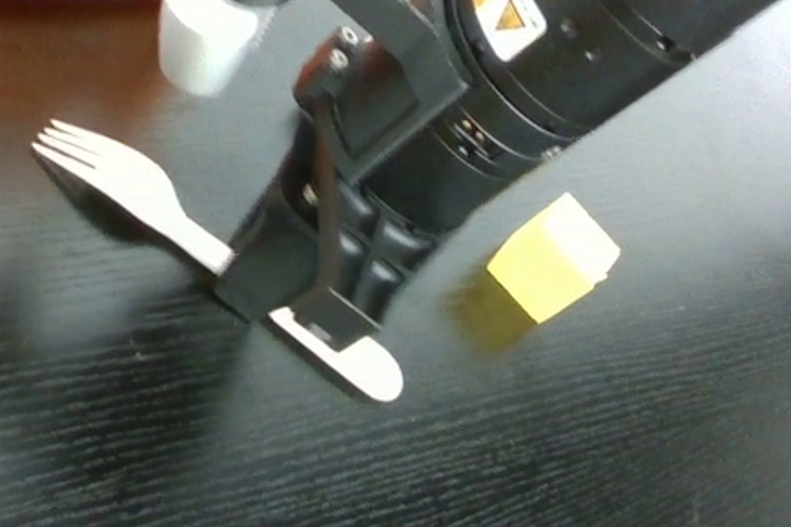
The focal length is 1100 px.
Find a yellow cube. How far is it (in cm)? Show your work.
Position in the image: (558, 254)
Edges: (515, 297), (595, 223)
Apparent size = sqrt((595 - 515)**2 + (297 - 223)**2) = 109 px
Real size ~ 4.8 cm
Distance from the camera = focal length * real size / apparent size = 1100 * 4.8 / 109 = 48.4 cm
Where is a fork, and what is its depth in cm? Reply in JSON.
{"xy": [104, 163], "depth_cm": 41.7}
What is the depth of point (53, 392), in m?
0.36
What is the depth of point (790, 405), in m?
0.58
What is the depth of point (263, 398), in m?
0.40
